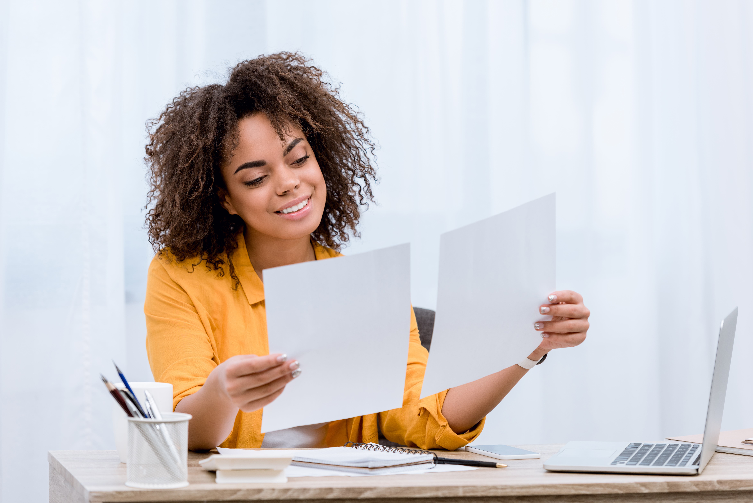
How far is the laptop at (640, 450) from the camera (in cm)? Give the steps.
Edges: (543, 467), (737, 311)
Real size parallel to the image plane ≈ 37.8 cm
Apparent size = √((737 - 543)² + (467 - 311)²) = 249 px
Focal length ≈ 2140 px
Distance = focal length × real size / apparent size = 2140 × 37.8 / 249 = 324.9 cm
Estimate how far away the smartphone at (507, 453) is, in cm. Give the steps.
Edges: (464, 447), (540, 456)
Real size parallel to the image plane ≈ 11.9 cm
Apparent size = √((540 - 464)² + (456 - 447)²) = 77 px
Distance = focal length × real size / apparent size = 2140 × 11.9 / 77 = 330.7 cm
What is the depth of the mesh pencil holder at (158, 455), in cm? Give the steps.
Edges: (167, 413), (167, 488)
Real size parallel to the image plane ≈ 10.6 cm
Apparent size = 488 - 413 = 75 px
Distance = focal length × real size / apparent size = 2140 × 10.6 / 75 = 302.5 cm
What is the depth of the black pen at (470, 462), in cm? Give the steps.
Edges: (433, 459), (507, 465)
Real size parallel to the image plane ≈ 11.3 cm
Apparent size = √((507 - 433)² + (465 - 459)²) = 74 px
Distance = focal length × real size / apparent size = 2140 × 11.3 / 74 = 326.8 cm
